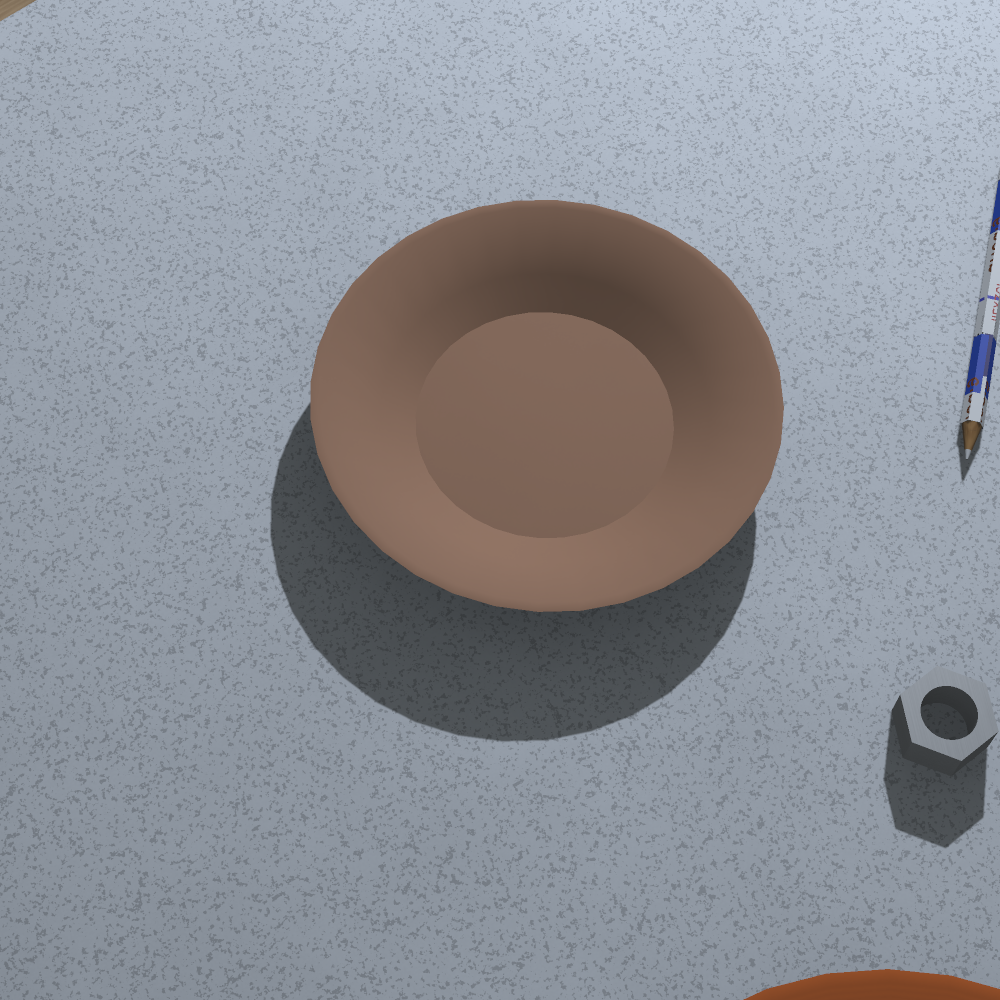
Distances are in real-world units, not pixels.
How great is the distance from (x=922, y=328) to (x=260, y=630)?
0.774 feet

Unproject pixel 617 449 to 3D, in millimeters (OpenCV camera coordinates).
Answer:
(37, -16, 637)

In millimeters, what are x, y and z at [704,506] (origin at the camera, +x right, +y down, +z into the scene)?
(62, 2, 617)

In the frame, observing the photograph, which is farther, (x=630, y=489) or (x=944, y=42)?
(x=944, y=42)

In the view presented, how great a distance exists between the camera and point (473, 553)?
611 millimetres

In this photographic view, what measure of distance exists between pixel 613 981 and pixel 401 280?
0.228 m

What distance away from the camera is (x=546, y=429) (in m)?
0.639

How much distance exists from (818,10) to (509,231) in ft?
0.509

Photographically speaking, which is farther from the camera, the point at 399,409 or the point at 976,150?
the point at 976,150

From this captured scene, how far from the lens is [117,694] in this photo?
1.969ft

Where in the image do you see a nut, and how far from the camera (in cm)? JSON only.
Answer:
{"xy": [954, 696], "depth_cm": 59.8}

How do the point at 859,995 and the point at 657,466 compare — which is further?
the point at 657,466

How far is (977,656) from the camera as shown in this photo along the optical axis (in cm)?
61.2

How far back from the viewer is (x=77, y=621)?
61.1 centimetres

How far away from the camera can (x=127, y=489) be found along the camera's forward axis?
0.631 m

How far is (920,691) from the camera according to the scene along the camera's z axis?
1.942ft

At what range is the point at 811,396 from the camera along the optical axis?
0.652m

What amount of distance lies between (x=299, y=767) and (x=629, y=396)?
0.158 meters
